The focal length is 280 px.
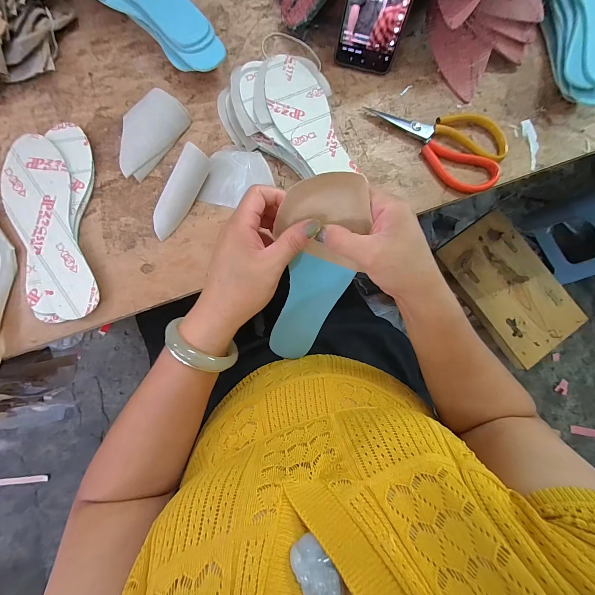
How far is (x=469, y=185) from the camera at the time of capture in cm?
36.2

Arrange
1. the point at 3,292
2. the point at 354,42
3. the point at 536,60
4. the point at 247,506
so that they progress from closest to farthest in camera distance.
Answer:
the point at 247,506
the point at 3,292
the point at 354,42
the point at 536,60

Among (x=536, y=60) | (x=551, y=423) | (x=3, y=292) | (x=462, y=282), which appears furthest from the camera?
(x=551, y=423)

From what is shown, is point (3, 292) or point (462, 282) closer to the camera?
point (3, 292)

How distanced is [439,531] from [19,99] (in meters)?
0.604

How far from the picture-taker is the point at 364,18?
0.337m

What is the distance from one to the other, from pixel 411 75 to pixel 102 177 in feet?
1.408

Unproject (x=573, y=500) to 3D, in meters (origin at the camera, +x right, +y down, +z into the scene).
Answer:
(0.174, 0.128, 0.176)

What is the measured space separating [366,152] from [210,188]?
207mm

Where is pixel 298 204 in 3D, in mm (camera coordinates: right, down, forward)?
(1, -82, 245)

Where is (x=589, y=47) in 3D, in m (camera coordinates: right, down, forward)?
(0.373, -0.320, 0.357)

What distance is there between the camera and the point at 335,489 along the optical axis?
18.7cm

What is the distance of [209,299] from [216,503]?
148mm

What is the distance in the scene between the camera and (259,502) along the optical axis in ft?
0.620

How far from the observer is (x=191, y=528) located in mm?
183

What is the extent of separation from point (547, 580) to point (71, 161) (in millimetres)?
528

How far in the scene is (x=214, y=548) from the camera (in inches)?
6.64

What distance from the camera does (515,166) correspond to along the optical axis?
0.374 m

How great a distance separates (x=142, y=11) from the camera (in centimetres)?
34.1

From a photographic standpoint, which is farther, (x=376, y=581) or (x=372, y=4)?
(x=372, y=4)

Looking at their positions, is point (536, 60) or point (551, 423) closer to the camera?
point (536, 60)

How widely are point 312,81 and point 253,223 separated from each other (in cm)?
24.4

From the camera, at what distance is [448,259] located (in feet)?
2.042
